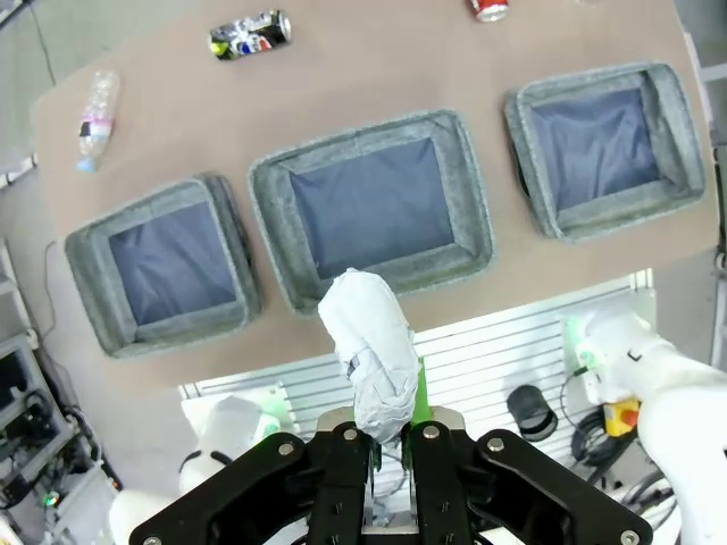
What is the depth value of point 65,241 (centimeters)? Roughly is fine. Answer in a sentence. Answer: Along the camera's viewing axis, point 65,241 is 52 cm out.
distance camera the small white paper wad at 366,340
(in centimeters) Roughly is fine. Answer in a sentence. Answer: The estimated depth of the small white paper wad at 366,340 from the camera is 11 cm.
Please tell me the depth of point 358,506 as seen from the camera. (in centimeters) Roughly is fine. Answer in a sentence. Answer: The depth of point 358,506 is 8 cm.
Depth comparison between point 51,384 and point 418,105: which is farther? Answer in a sentence. Answer: Of point 51,384 and point 418,105, the more remote from the camera is point 51,384.
Estimate how far from the lens point 440,337 is. (in centimeters) Roughly is fine. Answer in a sentence. Answer: Point 440,337 sits 79 cm from the camera.
I want to know how far point 244,198 is from the camera. (in centimeters) Roughly is fine. Answer in a sentence. Answer: The camera sees point 244,198 at a depth of 58 cm.
